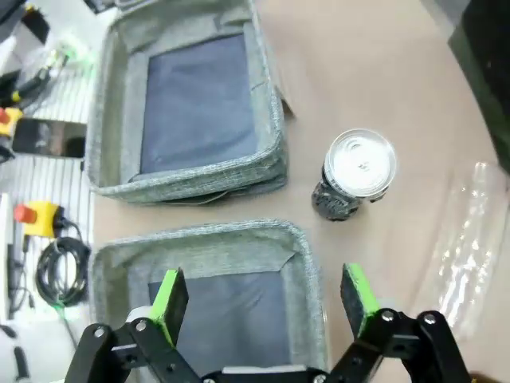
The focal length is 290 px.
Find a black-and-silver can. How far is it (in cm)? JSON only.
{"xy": [360, 163], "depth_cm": 20.8}
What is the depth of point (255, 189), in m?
0.344
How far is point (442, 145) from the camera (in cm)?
33.0
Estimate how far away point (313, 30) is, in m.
0.405
